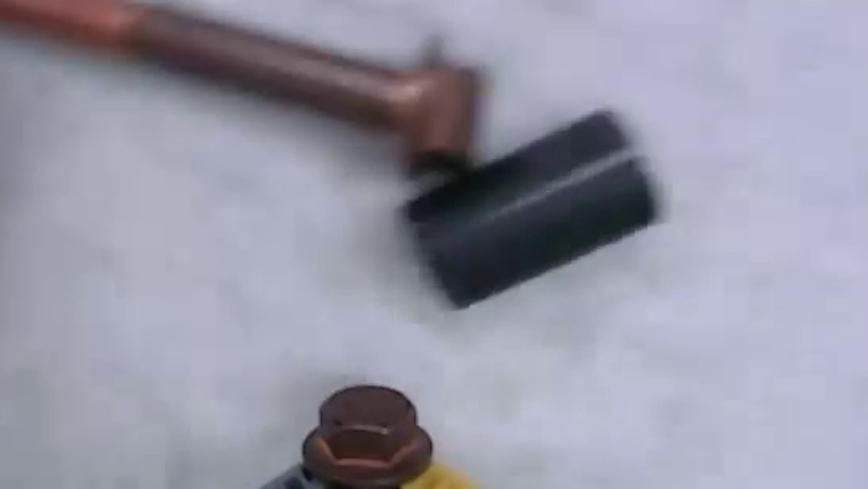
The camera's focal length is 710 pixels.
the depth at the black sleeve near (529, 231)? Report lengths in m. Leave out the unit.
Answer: 0.119
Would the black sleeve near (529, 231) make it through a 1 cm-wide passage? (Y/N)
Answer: N
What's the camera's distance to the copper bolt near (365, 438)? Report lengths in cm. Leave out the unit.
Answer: 11.8
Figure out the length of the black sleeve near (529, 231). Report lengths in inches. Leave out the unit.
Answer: 1.5
